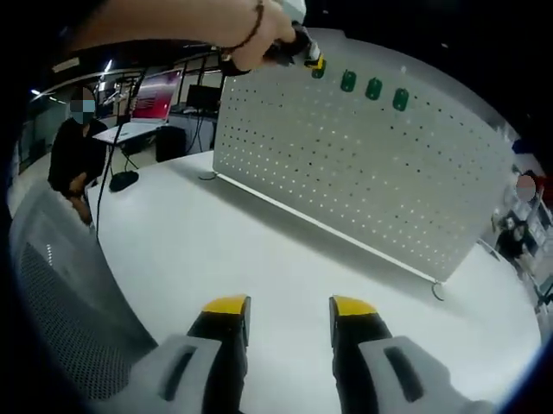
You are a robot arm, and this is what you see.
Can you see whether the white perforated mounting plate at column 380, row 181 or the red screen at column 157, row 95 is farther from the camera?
red screen
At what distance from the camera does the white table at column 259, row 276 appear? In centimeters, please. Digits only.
26.0
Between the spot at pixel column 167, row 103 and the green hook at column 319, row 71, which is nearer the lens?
green hook at column 319, row 71
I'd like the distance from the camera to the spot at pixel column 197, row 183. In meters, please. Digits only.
0.450
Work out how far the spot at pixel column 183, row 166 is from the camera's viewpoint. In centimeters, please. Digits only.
52.2
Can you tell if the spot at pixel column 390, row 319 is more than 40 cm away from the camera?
No
